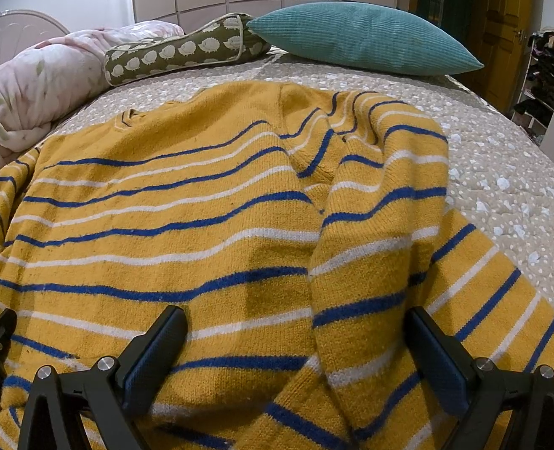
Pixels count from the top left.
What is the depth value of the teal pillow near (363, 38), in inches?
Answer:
It's roughly 13.5 inches from the lens.
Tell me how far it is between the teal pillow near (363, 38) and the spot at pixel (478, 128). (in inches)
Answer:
Somewhere around 9.7 inches.
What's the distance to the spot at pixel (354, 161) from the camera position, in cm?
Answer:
12.9 centimeters.
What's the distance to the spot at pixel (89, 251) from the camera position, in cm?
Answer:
13.3 centimeters or so.
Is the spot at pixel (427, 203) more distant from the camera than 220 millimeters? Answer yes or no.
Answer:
no
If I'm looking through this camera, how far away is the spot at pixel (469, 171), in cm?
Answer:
About 17.8 centimeters.
